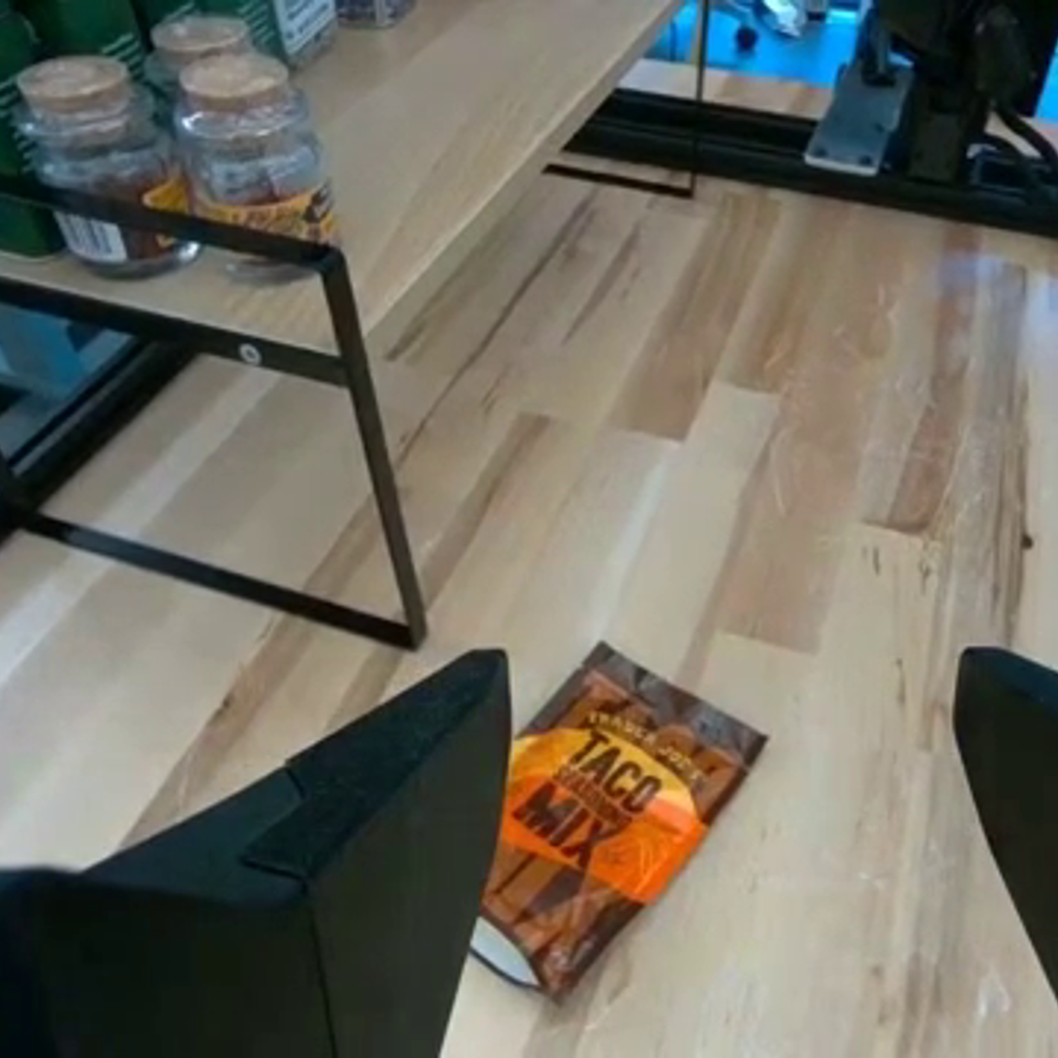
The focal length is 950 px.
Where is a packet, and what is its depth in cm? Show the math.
Pixel: (615, 815)
Endpoints: (491, 966), (676, 689)
Apparent span = √((676 - 491)² + (966 - 689)²) = 333 px
Physical span ≈ 12.5 cm
Depth = focal length × physical span / apparent span = 950 × 12.5 / 333 = 35.7 cm
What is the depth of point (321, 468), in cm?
46.9
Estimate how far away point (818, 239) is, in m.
0.631
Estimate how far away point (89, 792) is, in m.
0.347
